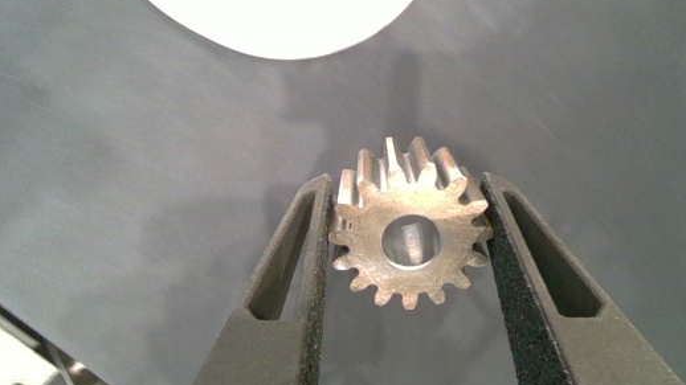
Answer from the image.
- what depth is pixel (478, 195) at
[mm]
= 103
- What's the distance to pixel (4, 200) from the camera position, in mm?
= 226
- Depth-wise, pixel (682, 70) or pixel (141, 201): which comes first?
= pixel (682, 70)
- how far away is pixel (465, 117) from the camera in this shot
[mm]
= 196
